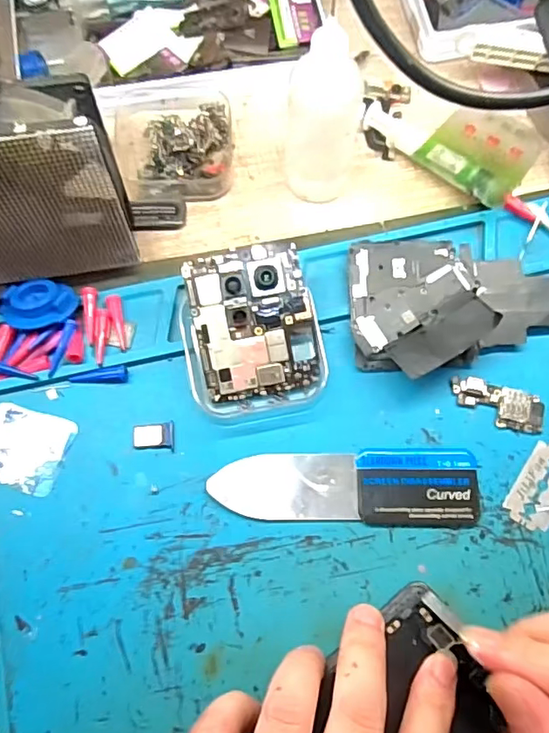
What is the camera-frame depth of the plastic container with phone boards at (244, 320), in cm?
24.8
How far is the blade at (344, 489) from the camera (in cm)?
24.2
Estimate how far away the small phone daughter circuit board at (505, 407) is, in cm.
25.3
